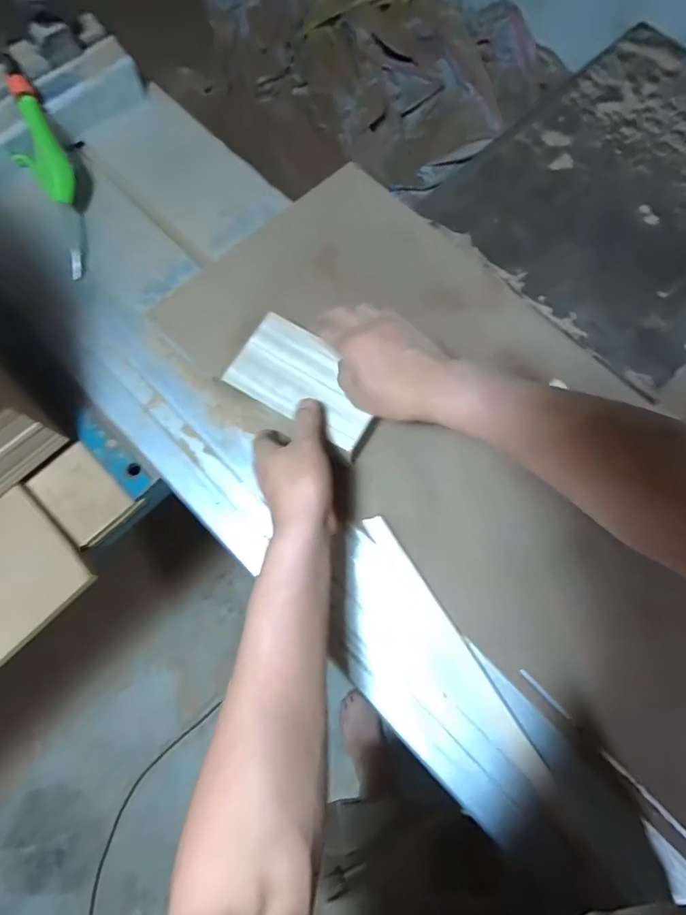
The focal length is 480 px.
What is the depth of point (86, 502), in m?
0.54
